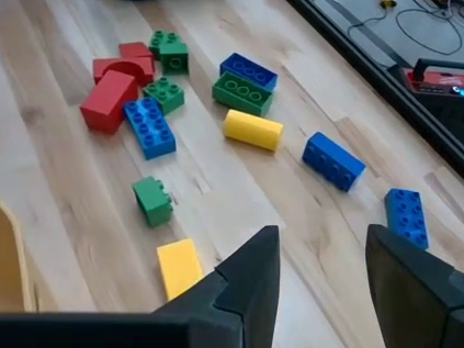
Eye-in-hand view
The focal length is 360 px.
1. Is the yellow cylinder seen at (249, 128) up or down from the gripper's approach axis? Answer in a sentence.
In the gripper frame, the vertical direction toward the yellow cylinder seen at (249, 128) is down.
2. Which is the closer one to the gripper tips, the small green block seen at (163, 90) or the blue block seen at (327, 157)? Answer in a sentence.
In the comparison of the small green block seen at (163, 90) and the blue block seen at (327, 157), the gripper's nearest is the blue block.
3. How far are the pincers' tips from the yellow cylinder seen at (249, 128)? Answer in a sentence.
From the end effector fingertips to the yellow cylinder seen at (249, 128) it is 28.5cm.
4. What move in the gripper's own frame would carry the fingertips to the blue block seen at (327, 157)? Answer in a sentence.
In the end effector's own frame, reaching the blue block seen at (327, 157) takes a move of 3.1cm right, 5.2cm down and 26.0cm forward.
